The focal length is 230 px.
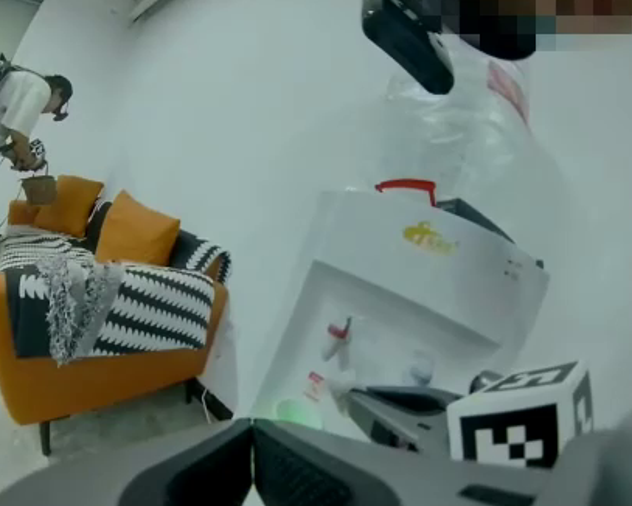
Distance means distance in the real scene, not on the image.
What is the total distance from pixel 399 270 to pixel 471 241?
0.280 ft

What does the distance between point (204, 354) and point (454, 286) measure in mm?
773

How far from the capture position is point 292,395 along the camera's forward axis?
0.319 m

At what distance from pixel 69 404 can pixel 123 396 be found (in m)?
0.158

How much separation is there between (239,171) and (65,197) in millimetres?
1406

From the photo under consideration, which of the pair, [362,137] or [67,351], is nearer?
[67,351]

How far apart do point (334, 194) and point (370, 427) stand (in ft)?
0.872

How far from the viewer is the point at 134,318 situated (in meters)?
0.407

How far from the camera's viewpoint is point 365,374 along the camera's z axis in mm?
293

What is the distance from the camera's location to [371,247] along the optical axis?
28.5 centimetres

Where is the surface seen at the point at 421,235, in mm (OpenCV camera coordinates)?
(118, -22, 268)

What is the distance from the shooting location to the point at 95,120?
1.563 m

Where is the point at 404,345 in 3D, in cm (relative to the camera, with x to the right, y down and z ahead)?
(11.5, 11.1, 28.1)

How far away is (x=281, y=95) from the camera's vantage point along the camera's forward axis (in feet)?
2.591

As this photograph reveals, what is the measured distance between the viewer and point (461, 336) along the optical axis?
10.16 inches

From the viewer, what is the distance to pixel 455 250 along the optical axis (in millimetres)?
254

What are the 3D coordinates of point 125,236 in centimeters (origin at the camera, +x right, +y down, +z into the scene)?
(-71.9, -9.8, 72.4)

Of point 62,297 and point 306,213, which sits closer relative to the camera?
point 62,297

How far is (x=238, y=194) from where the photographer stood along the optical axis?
801mm

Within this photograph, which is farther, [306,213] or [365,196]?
[306,213]

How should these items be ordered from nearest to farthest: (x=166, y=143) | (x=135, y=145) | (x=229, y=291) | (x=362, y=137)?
(x=362, y=137) → (x=229, y=291) → (x=166, y=143) → (x=135, y=145)

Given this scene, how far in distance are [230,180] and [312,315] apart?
0.688 meters

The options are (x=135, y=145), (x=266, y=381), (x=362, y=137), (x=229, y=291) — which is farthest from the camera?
(x=135, y=145)
